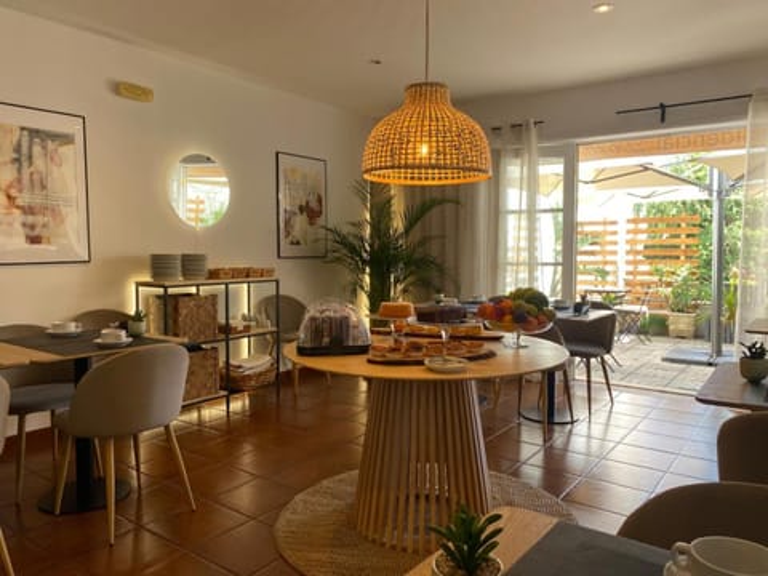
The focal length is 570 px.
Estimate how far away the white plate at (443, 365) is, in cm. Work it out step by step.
Endpoints: (424, 364), (467, 364)
Real size: about 15.0 cm
Size in pixels = 467 - 424 = 43 px
Depth = focal length * real size / size in pixels = 570 * 15.0 / 43 = 198.8 cm
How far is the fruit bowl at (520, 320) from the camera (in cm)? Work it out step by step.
Endpoints: (495, 329), (543, 292)
Real size: about 24.5 cm
Size in pixels = sqrt((543 - 495)^2 + (329 - 292)^2) = 61 px
Depth = focal length * real size / size in pixels = 570 * 24.5 / 61 = 228.9 cm
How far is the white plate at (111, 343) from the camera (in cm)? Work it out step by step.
Endpoints: (94, 341), (133, 340)
Real size: about 18.5 cm
Size in pixels = sqrt((133 - 94)^2 + (341 - 340)^2) = 39 px
Depth = focal length * real size / size in pixels = 570 * 18.5 / 39 = 270.4 cm
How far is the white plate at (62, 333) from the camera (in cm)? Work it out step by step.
Endpoints: (46, 332), (83, 333)
Real size: about 19.0 cm
Size in pixels = sqrt((83 - 46)^2 + (333 - 332)^2) = 37 px
Depth = focal length * real size / size in pixels = 570 * 19.0 / 37 = 292.7 cm
